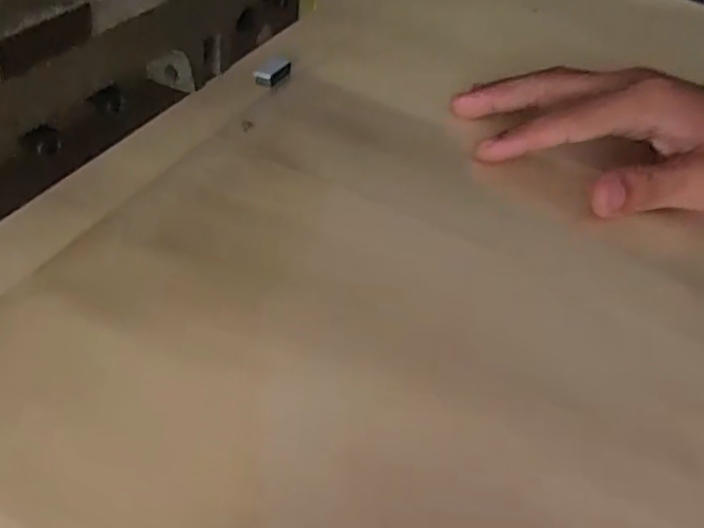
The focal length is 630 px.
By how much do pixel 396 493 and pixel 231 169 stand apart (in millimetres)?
172

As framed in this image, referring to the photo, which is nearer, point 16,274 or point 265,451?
point 265,451

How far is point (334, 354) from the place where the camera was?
0.768 ft

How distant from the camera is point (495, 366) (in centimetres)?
24.4

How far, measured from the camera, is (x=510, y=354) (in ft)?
0.820

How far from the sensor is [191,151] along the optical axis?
0.303 meters

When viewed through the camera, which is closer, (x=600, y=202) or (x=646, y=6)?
(x=600, y=202)

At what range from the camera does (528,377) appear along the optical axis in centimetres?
24.3

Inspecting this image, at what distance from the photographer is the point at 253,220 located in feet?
0.929

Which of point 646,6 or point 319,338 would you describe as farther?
point 646,6

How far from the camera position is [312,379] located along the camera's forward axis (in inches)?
8.75

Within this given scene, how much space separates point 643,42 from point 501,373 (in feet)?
1.449

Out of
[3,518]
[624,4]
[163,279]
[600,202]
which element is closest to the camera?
[3,518]

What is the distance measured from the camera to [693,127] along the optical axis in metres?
0.329

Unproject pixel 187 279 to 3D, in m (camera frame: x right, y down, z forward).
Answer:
(-0.066, 0.006, 0.249)

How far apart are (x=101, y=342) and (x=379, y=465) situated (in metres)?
0.104

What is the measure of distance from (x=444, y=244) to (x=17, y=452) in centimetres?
18.5

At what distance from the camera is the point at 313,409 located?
0.697 feet

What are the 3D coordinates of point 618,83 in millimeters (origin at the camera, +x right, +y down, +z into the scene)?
(138, -95, 351)

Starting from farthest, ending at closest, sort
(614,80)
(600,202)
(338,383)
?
(614,80)
(600,202)
(338,383)

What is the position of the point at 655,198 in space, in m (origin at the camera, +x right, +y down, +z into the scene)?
(0.143, -0.032, 0.321)

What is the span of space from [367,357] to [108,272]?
10.7 centimetres

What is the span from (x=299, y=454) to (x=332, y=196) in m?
0.137
